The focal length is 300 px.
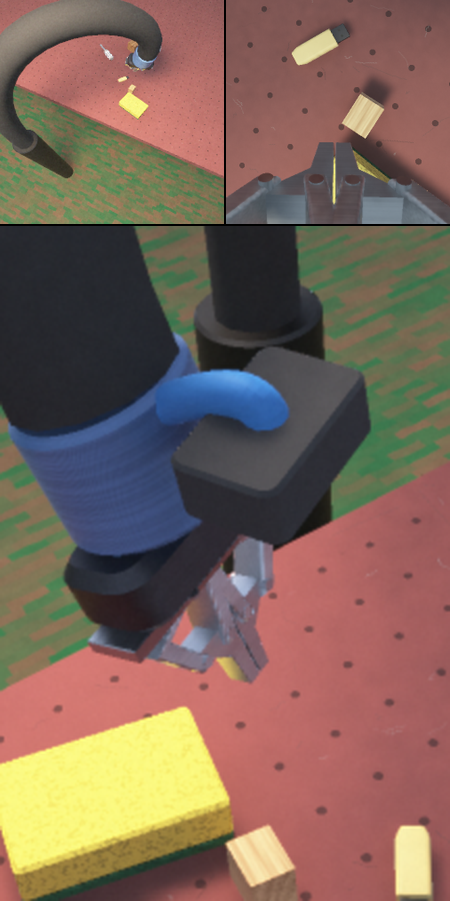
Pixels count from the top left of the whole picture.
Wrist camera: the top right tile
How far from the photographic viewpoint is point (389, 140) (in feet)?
0.833

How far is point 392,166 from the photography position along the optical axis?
25.6cm

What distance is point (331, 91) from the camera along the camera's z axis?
255 mm

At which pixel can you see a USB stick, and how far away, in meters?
[320,45], 0.240 meters

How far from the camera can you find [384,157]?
0.256 metres

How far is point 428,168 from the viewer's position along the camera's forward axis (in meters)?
0.253

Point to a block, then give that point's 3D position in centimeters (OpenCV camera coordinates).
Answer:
(363, 115), at (1.9, 0.2, 22.9)
